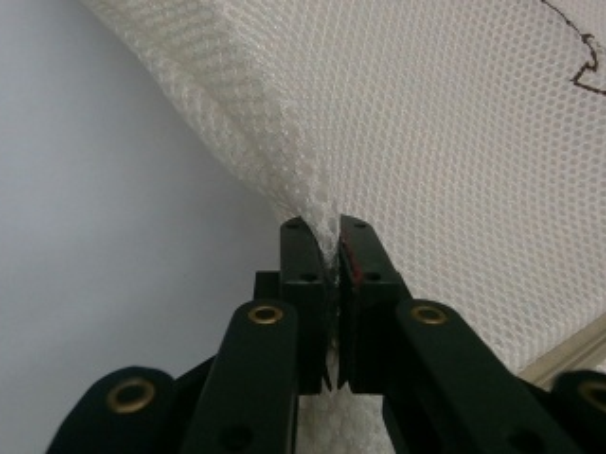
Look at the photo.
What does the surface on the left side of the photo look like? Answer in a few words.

A smooth, plain pale grey surface

Compare the depth of the spot at (491, 55) and the spot at (228, 216); which is closer to the camera? Reply in plain English.

The spot at (228, 216) sits closer.

Please tell me the depth of the spot at (135, 212) as seen from the camera. Reply in plain English.

I'd estimate 0.152 metres.

Checking: how far is the pale sheet @ (23, 235) from my camera right now? Reply in plain English.

Estimated at 0.141 metres.

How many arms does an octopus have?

An octopus has eight arms.

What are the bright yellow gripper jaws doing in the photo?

The gripper jaws are black, not bright yellow, and they are pinching a fold of material.

closest to cam between the spot at (21, 313) and the spot at (35, 65)? Reply in plain English.

I'd say the spot at (21, 313).

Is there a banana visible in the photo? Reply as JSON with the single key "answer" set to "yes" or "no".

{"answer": "no"}

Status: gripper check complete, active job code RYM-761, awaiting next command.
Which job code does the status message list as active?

The active job code is RYM-761.

